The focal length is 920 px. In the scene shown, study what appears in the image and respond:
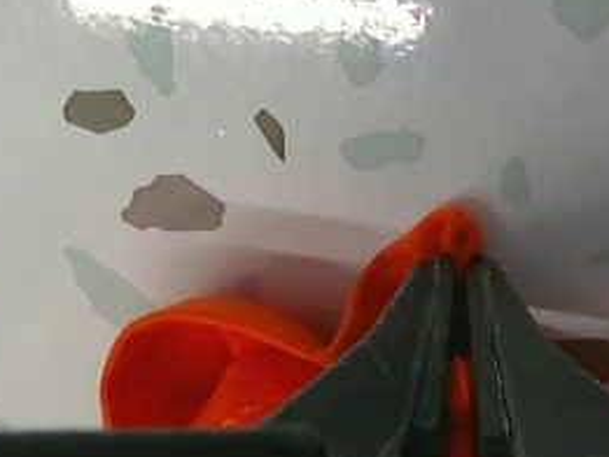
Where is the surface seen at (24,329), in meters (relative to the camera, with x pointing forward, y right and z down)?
(0.200, -0.056, 0.020)

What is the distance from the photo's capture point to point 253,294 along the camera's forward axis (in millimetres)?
171

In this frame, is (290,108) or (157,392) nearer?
(290,108)

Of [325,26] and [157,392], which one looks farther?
[157,392]

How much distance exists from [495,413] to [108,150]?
0.099m

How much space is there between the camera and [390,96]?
0.137m

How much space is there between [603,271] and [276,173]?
5.5cm

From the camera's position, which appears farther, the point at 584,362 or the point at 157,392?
the point at 157,392

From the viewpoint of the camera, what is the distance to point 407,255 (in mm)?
148

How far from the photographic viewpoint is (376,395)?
9.0 centimetres

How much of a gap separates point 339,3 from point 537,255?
0.050 m

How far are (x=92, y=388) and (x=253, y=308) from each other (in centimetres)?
5.5

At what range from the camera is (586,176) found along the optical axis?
0.131 meters

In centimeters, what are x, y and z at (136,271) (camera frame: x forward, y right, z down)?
(17.9, -3.0, 0.8)

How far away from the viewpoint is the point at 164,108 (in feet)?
0.509

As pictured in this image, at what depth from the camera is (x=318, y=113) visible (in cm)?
14.4

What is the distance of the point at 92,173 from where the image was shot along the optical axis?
0.169 meters

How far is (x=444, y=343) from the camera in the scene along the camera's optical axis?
0.342ft

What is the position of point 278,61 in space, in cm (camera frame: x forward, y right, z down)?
(14.1, -0.4, -2.5)

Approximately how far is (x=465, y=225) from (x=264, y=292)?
0.141ft
